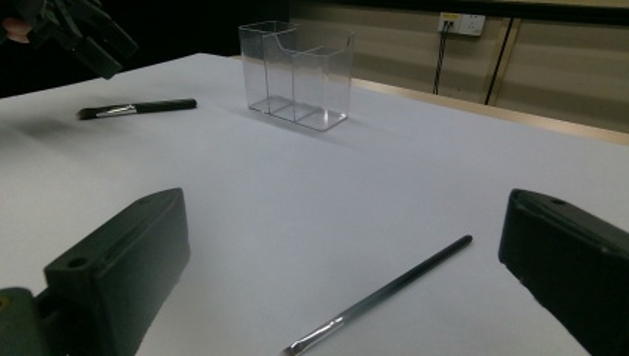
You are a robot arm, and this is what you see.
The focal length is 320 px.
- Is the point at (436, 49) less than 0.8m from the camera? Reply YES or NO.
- NO
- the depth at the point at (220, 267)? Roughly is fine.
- 21cm
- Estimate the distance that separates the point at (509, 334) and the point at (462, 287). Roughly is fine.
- 3cm
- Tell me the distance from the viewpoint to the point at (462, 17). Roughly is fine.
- 128cm
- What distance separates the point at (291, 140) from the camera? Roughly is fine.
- 35cm
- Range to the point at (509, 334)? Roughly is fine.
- 17cm
